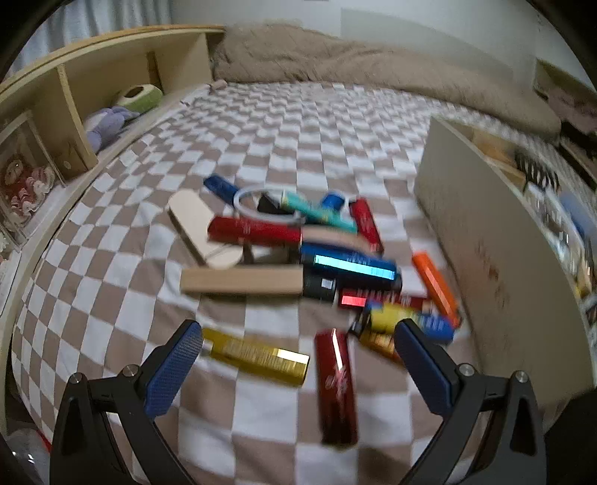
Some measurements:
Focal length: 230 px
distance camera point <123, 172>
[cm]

30.0 centimeters or so.

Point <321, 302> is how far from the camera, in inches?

Its depth is about 6.8 inches.

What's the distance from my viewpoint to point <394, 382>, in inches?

Point <394, 382> sits about 5.2 inches away.

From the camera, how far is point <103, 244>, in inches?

7.8 inches, roughly.

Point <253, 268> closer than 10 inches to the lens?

yes

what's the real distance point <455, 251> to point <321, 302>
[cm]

I get 15.0 centimeters.

